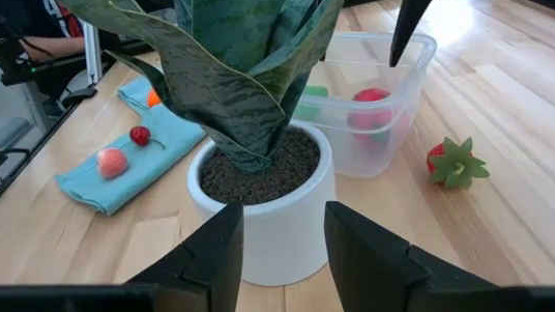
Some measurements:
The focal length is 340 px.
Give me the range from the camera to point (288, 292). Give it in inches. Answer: The camera is 8.7 in from point (288, 292).
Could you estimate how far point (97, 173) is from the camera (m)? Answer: I'd say 0.364 m.
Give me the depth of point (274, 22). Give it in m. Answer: The depth is 0.168 m.
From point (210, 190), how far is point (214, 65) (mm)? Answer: 107 mm or so.
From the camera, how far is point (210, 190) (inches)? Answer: Close to 8.5 in.
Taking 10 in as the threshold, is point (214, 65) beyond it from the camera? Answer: no
